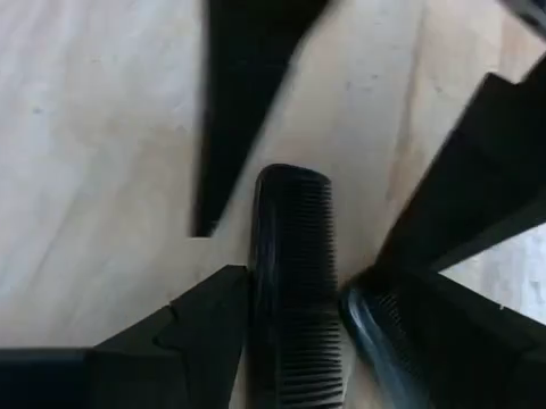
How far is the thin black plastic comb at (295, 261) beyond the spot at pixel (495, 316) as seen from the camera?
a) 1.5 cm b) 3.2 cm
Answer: b
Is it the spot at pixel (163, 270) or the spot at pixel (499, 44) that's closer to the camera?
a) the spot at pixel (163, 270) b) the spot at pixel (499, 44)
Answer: a
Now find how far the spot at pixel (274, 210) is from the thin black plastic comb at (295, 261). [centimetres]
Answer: 1.5 cm.
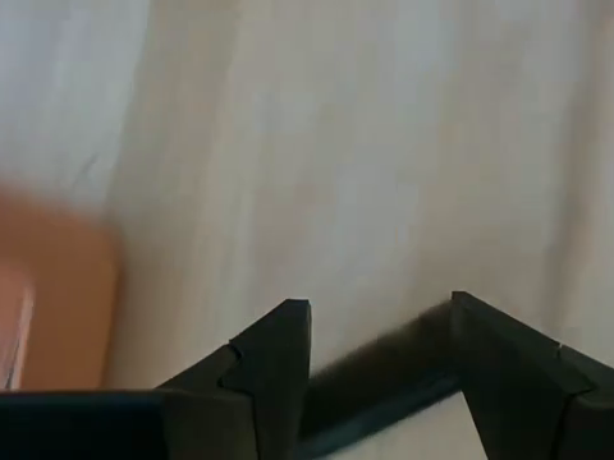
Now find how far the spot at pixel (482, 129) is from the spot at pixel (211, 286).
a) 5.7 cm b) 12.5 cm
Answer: b
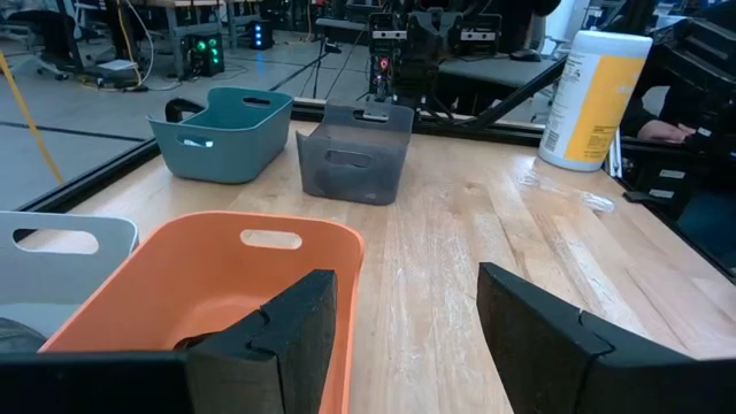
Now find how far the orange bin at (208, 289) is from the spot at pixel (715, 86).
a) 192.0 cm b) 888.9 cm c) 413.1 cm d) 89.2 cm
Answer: d
